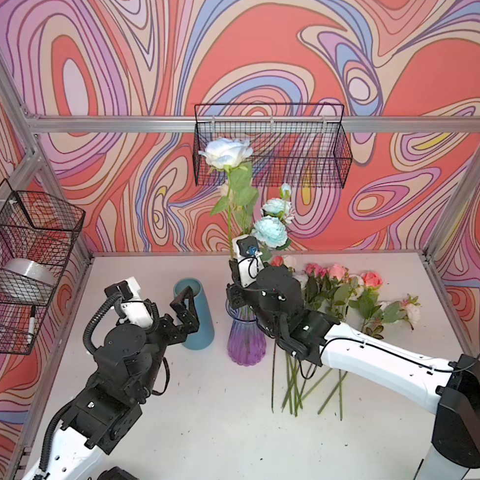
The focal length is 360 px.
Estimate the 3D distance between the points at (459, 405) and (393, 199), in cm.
84.0
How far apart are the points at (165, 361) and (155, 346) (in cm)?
7.3
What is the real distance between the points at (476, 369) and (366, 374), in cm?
14.1
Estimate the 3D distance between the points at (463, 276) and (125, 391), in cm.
105.5
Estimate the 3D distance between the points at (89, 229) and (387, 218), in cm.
98.2
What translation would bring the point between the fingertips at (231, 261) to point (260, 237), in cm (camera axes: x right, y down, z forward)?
6.2, -5.0, -1.3
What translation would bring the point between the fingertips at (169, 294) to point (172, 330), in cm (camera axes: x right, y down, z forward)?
2.3, 5.9, -8.7
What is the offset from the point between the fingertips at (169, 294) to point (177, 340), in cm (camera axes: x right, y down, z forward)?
2.9, 7.7, -7.1
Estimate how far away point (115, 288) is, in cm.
55.9
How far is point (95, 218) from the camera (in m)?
1.159
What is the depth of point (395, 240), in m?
1.264
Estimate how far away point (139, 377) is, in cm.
52.5
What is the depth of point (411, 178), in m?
1.082
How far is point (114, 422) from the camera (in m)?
0.489
